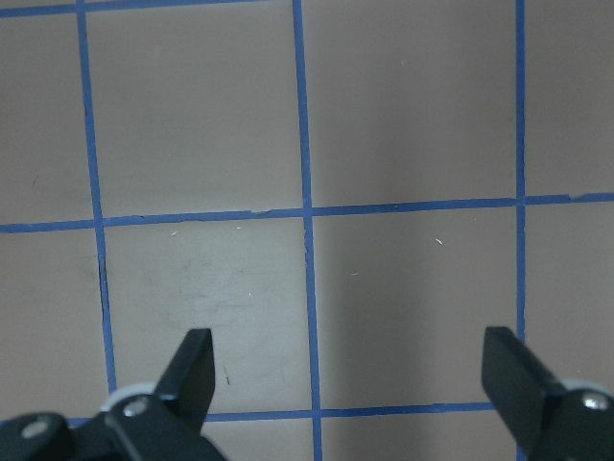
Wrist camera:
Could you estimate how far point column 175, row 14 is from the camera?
49.4 centimeters
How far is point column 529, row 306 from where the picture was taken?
50.7 centimeters
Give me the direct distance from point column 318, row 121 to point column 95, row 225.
28.0 centimeters
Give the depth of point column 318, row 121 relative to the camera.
50.0 centimeters
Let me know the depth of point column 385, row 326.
50.9 centimeters
